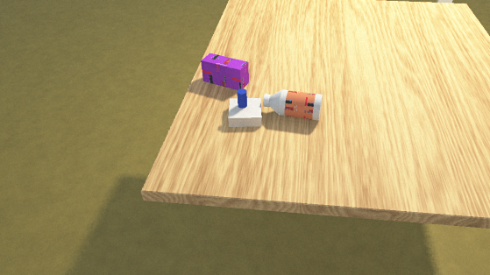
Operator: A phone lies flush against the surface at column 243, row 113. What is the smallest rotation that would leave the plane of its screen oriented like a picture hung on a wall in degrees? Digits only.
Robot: 89
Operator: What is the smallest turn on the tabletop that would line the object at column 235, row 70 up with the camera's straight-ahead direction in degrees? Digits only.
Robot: 61
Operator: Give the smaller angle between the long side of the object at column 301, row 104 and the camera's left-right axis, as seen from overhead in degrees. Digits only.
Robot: 15
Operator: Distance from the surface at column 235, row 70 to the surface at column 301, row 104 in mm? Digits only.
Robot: 208
